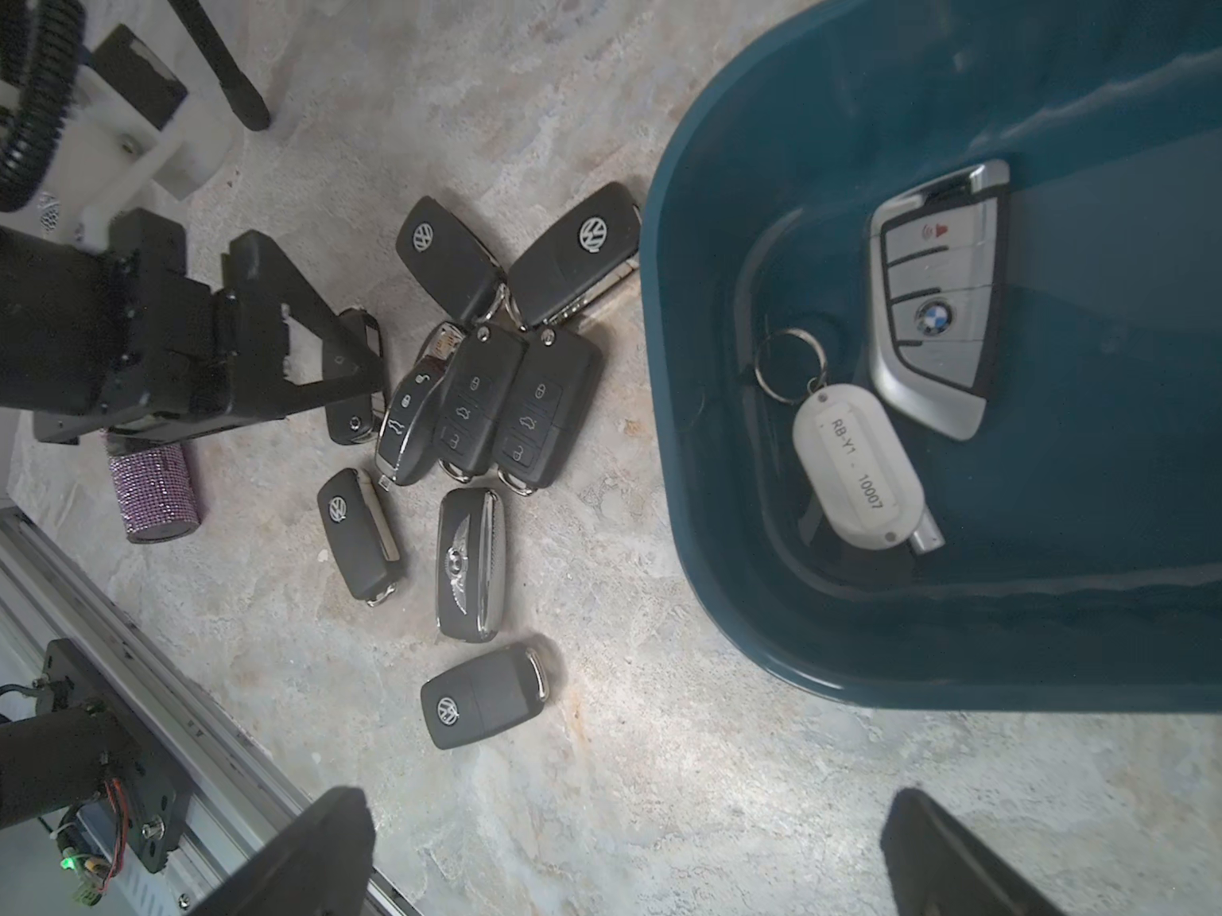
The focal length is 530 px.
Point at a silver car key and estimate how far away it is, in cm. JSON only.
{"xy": [937, 298], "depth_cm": 17.0}
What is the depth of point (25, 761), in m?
0.350
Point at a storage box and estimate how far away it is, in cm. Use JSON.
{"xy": [1121, 627], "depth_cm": 14.7}
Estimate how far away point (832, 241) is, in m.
0.193
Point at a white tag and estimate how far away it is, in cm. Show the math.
Location: (856, 462)
Edge pixels: (820, 388), (894, 546)
Apparent span = √((894 − 820)² + (546 − 388)²) = 174 px
Actual span ≈ 5.6 cm
Depth = focal length × actual span / apparent span = 530 × 5.6 / 174 = 17.1 cm
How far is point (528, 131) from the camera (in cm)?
26.2
